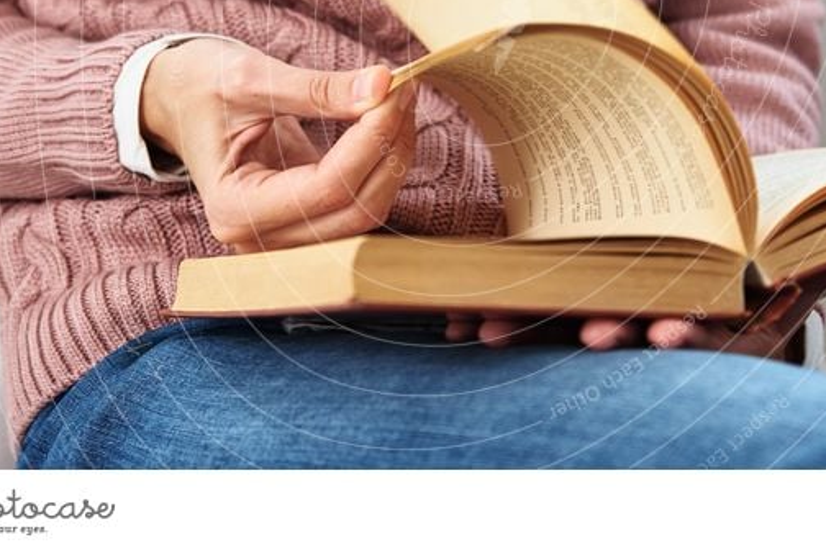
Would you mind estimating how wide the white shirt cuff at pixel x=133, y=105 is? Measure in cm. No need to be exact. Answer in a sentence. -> Measured across, the white shirt cuff at pixel x=133, y=105 comes to 6 cm.
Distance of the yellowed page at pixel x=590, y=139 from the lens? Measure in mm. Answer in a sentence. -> The yellowed page at pixel x=590, y=139 is at a depth of 853 mm.
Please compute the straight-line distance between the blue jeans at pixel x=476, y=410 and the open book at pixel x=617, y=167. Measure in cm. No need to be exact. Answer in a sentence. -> The segment joining the blue jeans at pixel x=476, y=410 and the open book at pixel x=617, y=167 has a length of 12 cm.
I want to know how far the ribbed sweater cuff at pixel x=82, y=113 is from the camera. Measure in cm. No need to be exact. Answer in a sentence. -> In this image, the depth of the ribbed sweater cuff at pixel x=82, y=113 is roughly 93 cm.
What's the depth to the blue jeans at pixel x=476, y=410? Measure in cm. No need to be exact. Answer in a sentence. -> Measured from the camera, the blue jeans at pixel x=476, y=410 is 81 cm away.
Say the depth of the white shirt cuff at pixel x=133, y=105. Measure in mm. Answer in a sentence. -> Relative to the camera, the white shirt cuff at pixel x=133, y=105 sits at a depth of 909 mm.
